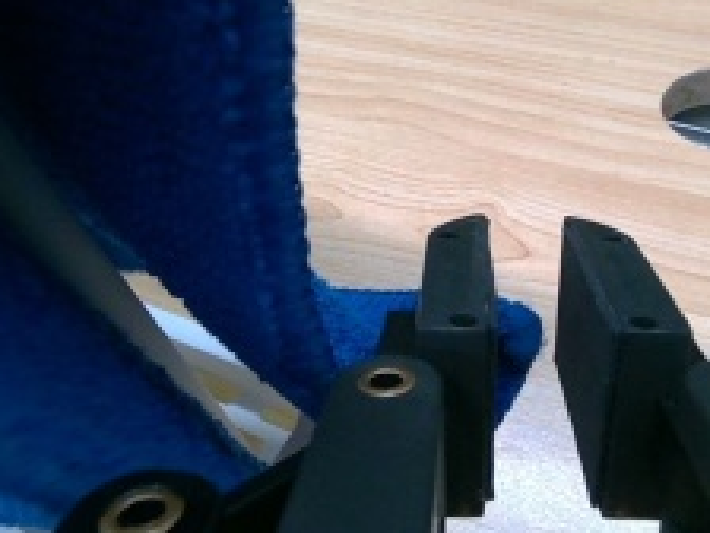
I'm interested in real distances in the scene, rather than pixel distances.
Operator: Point [416, 461] to point [375, 442], how far?
Robot: 0.005 meters
Operator: Are the camera and point [375, 442] less than 0.04 meters apart?
(A) No
(B) Yes
Robot: A
Operator: Guess how far point [543, 131] is from the lens.
(A) 0.113 meters
(B) 0.244 meters
Robot: B
Operator: How do point [638, 293] and point [217, 360] compare, which is closer to the camera?
(A) point [638, 293]
(B) point [217, 360]
Robot: A
Operator: Could you estimate how far point [416, 461] is from the camera?
(A) 0.061 meters
(B) 0.030 meters
Robot: A
